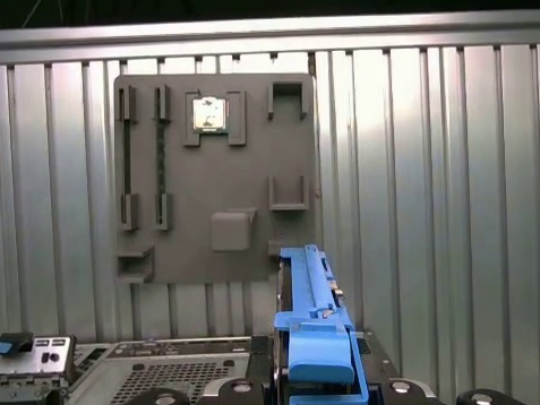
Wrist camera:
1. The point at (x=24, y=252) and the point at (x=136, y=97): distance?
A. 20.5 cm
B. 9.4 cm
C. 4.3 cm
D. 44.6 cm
A
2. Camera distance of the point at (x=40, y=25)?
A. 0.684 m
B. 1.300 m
B
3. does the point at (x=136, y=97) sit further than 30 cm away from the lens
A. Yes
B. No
A
